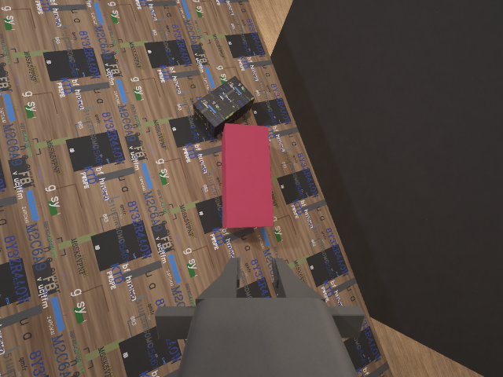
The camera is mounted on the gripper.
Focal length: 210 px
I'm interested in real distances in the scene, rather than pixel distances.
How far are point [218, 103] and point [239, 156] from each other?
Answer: 12.7 cm
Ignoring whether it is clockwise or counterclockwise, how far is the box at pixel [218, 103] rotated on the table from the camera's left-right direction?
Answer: 44°
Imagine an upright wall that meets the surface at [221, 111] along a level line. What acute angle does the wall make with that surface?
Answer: 90°
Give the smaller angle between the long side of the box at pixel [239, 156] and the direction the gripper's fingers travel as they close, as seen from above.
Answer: 87°
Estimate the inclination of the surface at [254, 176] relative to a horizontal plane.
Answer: 0°
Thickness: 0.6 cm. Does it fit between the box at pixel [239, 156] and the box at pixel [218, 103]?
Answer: Yes
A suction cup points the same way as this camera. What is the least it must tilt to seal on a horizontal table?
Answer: 17°
